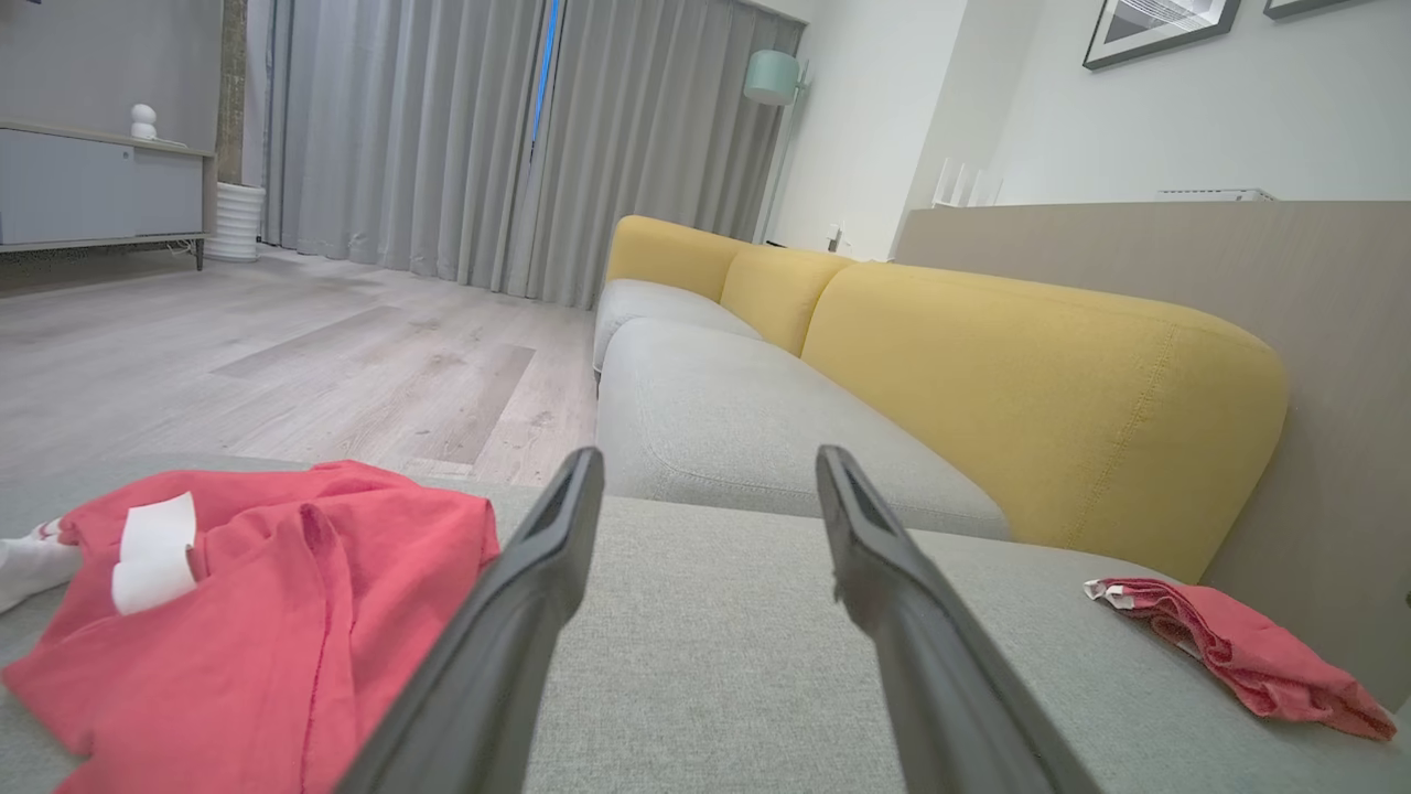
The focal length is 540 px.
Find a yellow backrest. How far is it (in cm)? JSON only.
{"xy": [1099, 400], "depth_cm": 73.2}
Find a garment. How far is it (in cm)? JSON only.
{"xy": [223, 690], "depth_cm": 16.3}
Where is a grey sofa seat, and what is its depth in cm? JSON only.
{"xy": [722, 411], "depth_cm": 80.3}
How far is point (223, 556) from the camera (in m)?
0.214
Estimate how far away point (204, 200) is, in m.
2.114
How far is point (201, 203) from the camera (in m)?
2.094
